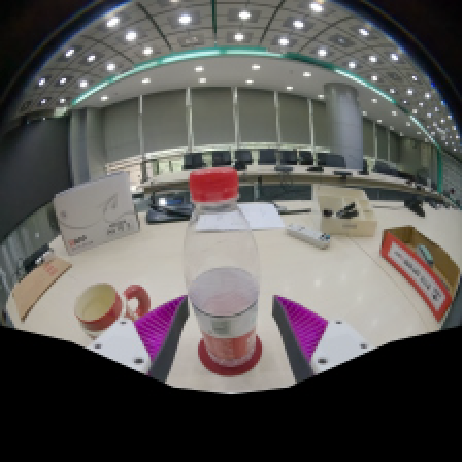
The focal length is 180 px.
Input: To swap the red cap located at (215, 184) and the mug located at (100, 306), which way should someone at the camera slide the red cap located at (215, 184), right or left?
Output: left
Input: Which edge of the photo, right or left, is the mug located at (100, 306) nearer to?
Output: left
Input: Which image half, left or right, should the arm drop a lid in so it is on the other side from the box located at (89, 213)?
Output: right
